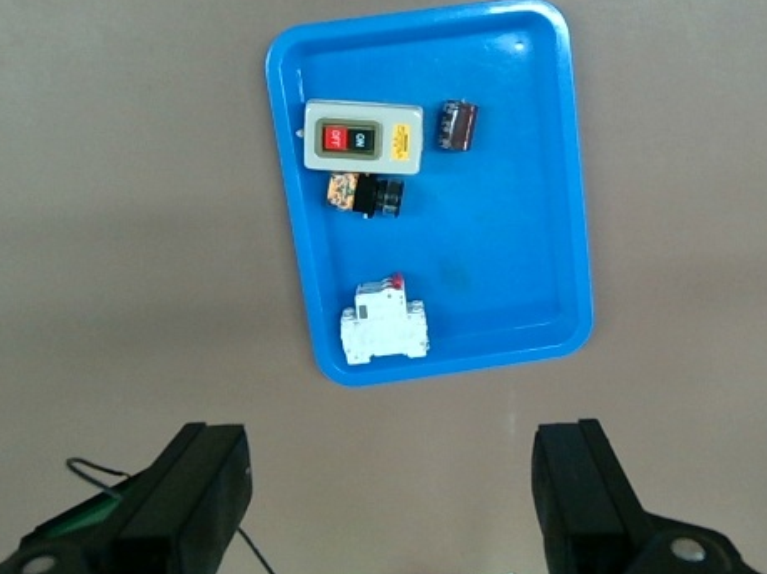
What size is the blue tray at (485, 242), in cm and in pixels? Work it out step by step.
Real span ≈ 32.8 cm
Edges: (411, 13), (458, 370)
Span in pixels = √((458 − 411)² + (370 − 13)²) = 360 px
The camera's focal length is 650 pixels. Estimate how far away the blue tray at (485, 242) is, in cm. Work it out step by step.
Distance = focal length × real span ÷ span in pixels = 650 × 32.8 ÷ 360 = 59.2 cm
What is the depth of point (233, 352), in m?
0.627
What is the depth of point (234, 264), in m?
0.610
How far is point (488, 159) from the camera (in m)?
0.604
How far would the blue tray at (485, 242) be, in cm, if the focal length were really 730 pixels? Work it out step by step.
Distance = focal length × real span ÷ span in pixels = 730 × 32.8 ÷ 360 = 66.5 cm
